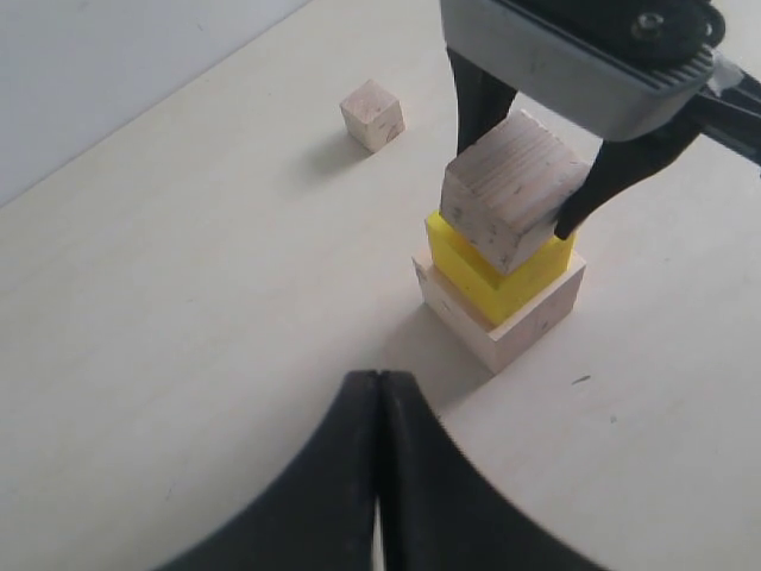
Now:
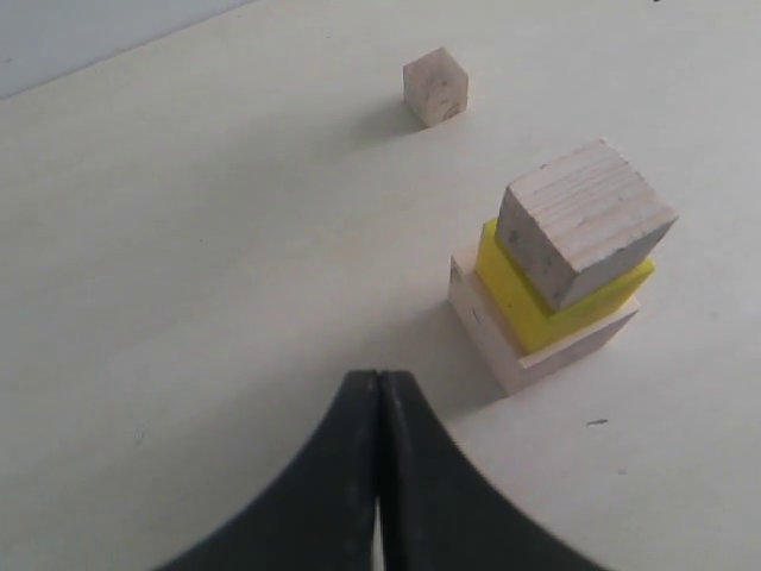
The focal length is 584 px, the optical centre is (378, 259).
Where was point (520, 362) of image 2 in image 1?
[490, 336]
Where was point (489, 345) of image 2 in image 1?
[465, 331]
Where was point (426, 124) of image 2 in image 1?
[371, 150]
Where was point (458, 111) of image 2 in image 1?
[397, 132]
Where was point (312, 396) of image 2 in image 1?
[317, 417]
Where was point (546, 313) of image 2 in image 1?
[497, 280]
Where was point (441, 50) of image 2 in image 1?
[369, 82]
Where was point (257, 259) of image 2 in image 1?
[243, 305]
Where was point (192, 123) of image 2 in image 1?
[159, 196]
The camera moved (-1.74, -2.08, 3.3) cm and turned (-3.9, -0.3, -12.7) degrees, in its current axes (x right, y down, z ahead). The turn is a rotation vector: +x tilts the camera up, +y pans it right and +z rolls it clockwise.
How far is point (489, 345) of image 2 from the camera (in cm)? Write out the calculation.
In image 1: (465, 331)
Lens distortion: small
Corrected for the turn = (465, 331) rotated by (3.9, 0.3, 12.7) degrees = (454, 309)
Shift in y = 309 - 345 = -36 px
Pixels from centre = 309 - 259 = 50 px
Depth = (focal length * move down - pixels from centre * move ahead) / shift = (584 * (-2.08) - 50 * 3.3) / (-36) = (-1214.72 - 165) / (-36) = -1379.72 / (-36) = 38.3 cm
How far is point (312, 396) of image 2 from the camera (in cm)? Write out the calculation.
In image 1: (317, 417)
Lens distortion: small
Corrected for the turn = (317, 417) rotated by (3.9, 0.3, 12.7) degrees = (293, 359)
Shift in y = 359 - 396 = -37 px
Pixels from centre = 359 - 259 = 100 px
Depth = (focal length * move down - pixels from centre * move ahead) / shift = (584 * (-2.08) - 100 * 3.3) / (-37) = (-1214.72 - 330) / (-37) = -1544.72 / (-37) = 41.7 cm
